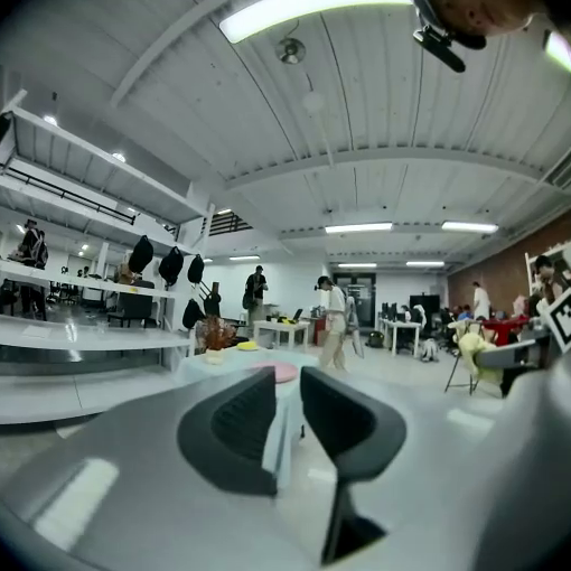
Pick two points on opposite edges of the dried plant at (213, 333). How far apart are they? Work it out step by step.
Actual size ≈ 19.7 cm
Edge pixels: (200, 333), (235, 333)
Size in the image = 235 - 200 = 35 px
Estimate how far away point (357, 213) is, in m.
3.30
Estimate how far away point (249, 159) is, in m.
2.10
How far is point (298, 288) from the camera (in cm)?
531.2
